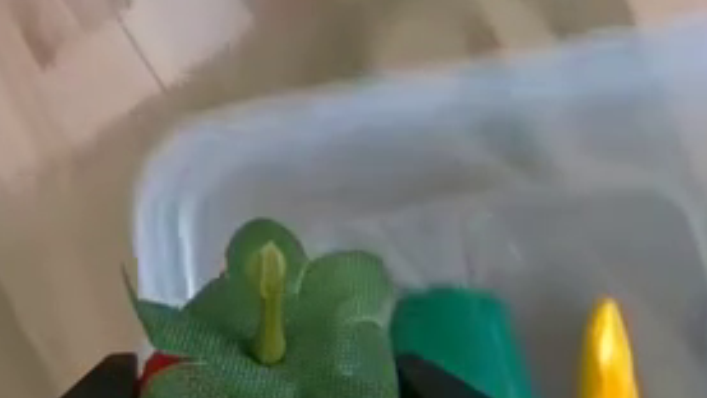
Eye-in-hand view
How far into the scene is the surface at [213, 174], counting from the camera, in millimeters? 223 millimeters
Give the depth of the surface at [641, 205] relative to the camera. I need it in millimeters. 264 millimeters
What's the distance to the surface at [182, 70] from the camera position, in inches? 11.4 inches
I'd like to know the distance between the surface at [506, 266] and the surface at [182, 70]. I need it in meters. 0.127 meters
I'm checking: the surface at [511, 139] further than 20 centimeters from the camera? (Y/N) Y
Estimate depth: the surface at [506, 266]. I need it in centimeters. 26.7 centimeters
